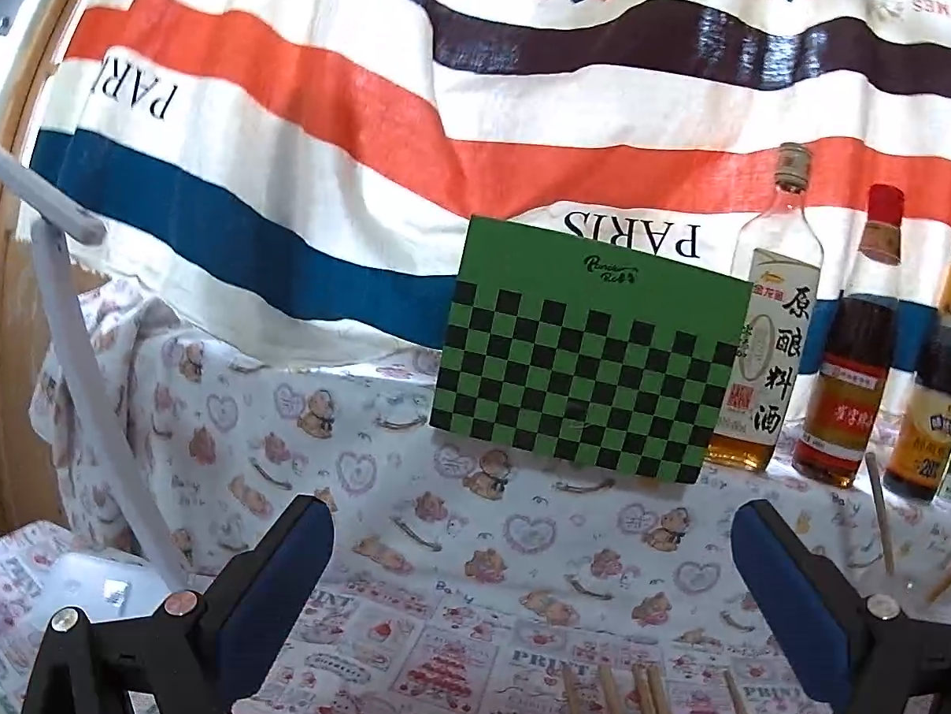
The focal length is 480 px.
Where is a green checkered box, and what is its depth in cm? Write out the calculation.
Pixel: (586, 364)
Edges: (447, 319), (728, 387)
Span in the image = √((728 − 447)² + (387 − 319)²) = 289 px
Real span ≈ 17.3 cm
Depth = focal length × real span ÷ span in the image = 480 × 17.3 ÷ 289 = 28.7 cm
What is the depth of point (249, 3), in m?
0.266
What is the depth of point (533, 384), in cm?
28.2
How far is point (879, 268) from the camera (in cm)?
31.9
